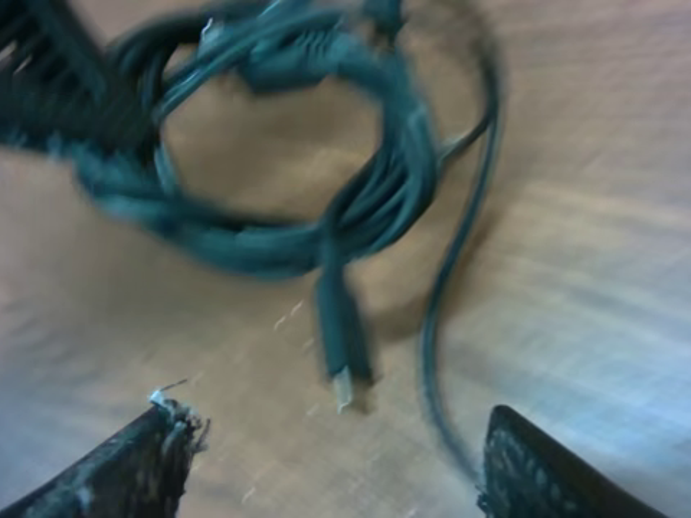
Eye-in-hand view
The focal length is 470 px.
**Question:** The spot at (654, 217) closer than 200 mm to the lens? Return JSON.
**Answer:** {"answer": true}

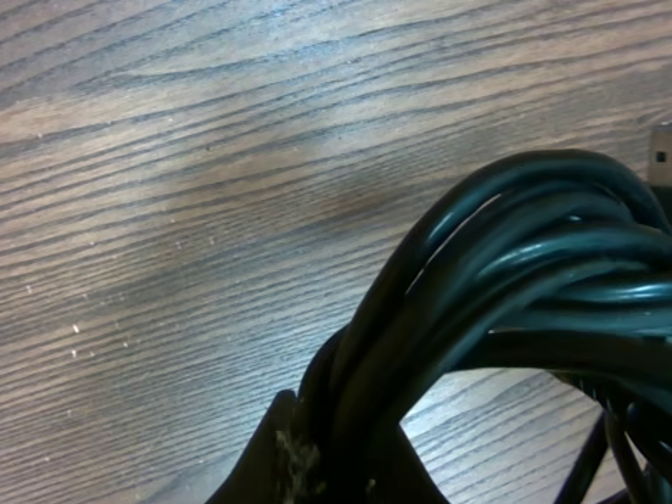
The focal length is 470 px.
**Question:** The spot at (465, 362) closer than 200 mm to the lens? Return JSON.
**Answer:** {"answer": true}

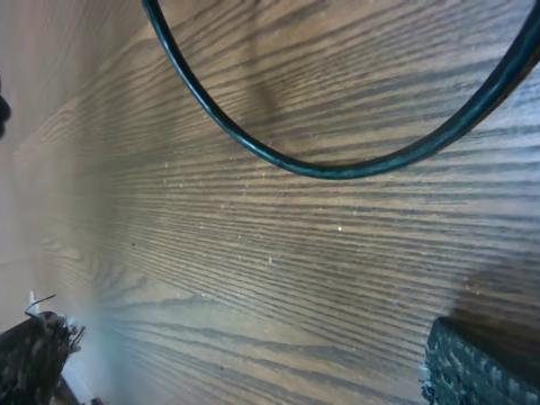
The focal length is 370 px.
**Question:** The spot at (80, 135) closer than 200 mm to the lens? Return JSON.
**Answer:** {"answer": false}

